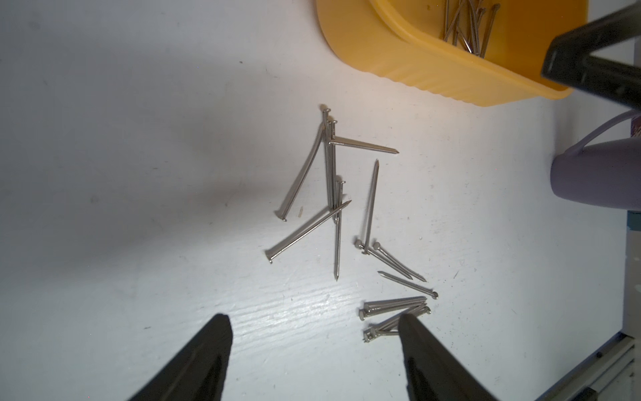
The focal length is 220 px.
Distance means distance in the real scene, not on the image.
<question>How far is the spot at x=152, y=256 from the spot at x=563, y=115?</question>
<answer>~50.2 centimeters</answer>
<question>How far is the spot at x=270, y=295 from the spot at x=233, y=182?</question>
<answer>~7.8 centimeters</answer>
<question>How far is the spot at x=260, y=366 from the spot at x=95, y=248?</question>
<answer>~12.3 centimeters</answer>
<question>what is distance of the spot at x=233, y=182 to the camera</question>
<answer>Estimated at 14.6 centimeters.</answer>
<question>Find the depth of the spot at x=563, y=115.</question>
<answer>Looks like 31.7 centimeters.</answer>
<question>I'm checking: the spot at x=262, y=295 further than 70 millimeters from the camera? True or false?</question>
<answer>True</answer>
